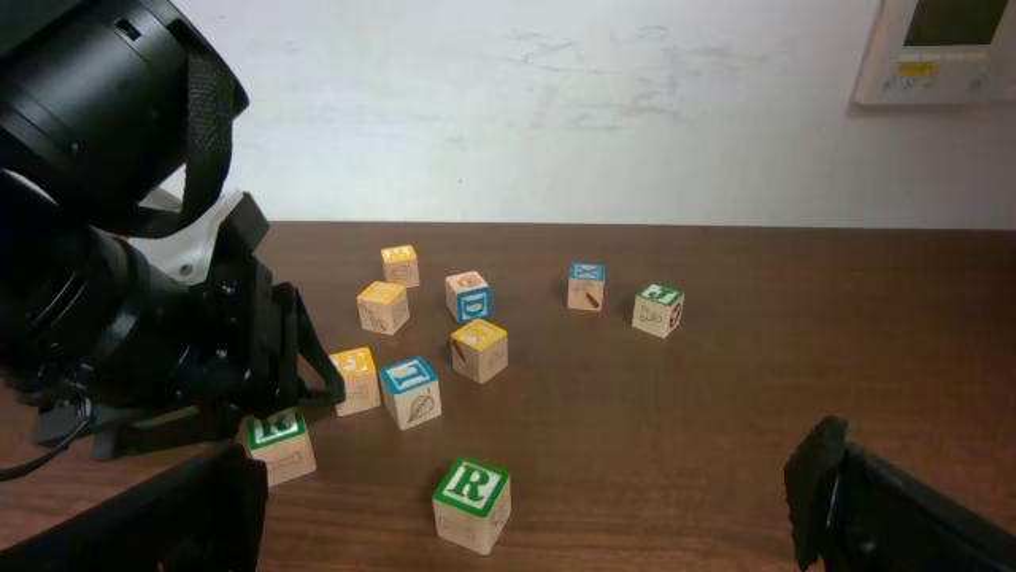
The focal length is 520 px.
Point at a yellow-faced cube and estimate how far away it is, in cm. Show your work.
Position in the image: (383, 302)
Edges: (357, 308), (408, 308)
Apparent size = 408 − 357 = 51 px
Physical size ≈ 4.1 cm
Distance from the camera = focal length × physical size ÷ apparent size = 520 × 4.1 ÷ 51 = 41.8 cm
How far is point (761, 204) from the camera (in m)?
0.60
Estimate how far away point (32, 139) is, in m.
0.14
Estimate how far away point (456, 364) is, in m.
0.39
